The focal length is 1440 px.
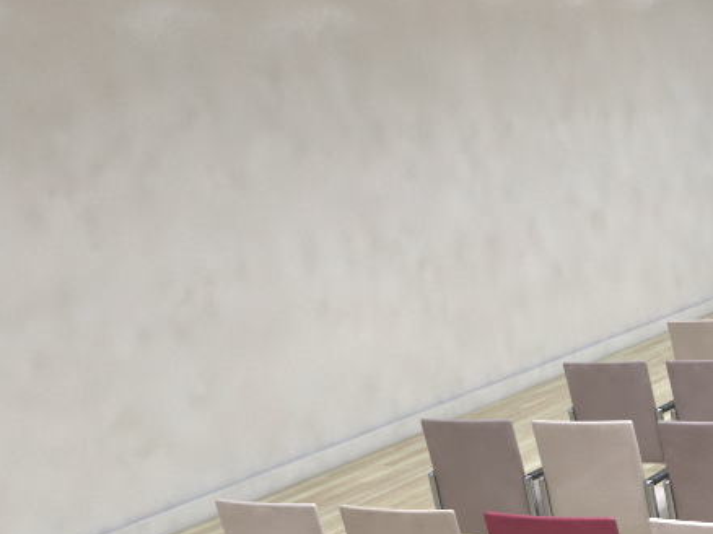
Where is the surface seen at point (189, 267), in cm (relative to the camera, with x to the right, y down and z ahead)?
(-98, 0, 867)

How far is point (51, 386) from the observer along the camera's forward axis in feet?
25.7

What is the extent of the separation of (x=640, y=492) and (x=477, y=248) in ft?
18.9

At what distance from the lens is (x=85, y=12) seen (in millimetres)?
8125

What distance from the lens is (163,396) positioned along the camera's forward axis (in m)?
8.46

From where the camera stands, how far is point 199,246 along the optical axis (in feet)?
28.7

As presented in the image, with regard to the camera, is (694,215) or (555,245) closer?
(555,245)

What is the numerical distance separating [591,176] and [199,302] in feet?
16.7

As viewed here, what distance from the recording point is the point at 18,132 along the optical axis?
7723 millimetres

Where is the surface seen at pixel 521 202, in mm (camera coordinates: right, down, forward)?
(1351, -526, 11723)

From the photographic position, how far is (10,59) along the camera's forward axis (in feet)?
25.3

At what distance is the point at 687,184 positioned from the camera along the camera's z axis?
14.3m

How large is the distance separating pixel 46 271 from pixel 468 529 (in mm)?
2945

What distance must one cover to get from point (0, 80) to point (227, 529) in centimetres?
347

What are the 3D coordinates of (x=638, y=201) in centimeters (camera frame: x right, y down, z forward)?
(266, -62, 1341)

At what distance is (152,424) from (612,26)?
6734 mm

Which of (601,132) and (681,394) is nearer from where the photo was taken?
(681,394)

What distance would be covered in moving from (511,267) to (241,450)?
3427 mm

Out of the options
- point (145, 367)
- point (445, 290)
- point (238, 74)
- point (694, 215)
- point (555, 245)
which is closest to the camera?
point (145, 367)

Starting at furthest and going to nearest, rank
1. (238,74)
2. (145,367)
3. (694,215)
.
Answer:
(694,215) → (238,74) → (145,367)

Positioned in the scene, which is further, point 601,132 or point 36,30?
point 601,132

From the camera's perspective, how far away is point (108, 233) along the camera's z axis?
818 centimetres

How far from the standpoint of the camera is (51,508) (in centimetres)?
779
